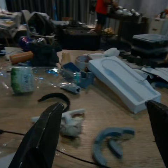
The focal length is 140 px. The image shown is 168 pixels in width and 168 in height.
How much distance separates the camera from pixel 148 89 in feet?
1.177

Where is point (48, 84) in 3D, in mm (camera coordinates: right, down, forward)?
(-94, 2, 380)

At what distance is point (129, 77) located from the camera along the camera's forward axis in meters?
0.366

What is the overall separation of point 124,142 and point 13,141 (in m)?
0.179

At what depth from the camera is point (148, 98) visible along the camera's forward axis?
0.319 m

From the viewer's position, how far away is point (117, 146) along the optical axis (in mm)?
223

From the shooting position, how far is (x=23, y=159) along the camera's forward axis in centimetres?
6.3

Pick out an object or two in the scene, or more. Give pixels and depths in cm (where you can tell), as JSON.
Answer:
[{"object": "clear plastic bottle", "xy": [20, 79]}, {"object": "crumpled white scrap", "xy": [69, 122], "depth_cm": 24.5}]

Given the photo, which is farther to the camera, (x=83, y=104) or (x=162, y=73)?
(x=162, y=73)

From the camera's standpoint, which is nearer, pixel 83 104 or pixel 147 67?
pixel 83 104

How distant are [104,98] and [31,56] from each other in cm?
27.5

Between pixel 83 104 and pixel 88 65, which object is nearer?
pixel 83 104

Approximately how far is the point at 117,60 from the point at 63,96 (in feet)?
0.682

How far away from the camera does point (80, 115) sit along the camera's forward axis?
28.7 centimetres

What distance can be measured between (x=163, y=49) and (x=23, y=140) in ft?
2.239

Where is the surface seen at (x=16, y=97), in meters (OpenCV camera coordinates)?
(-0.153, 0.031, 0.329)

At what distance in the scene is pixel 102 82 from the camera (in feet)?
1.377

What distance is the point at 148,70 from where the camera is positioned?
447 millimetres
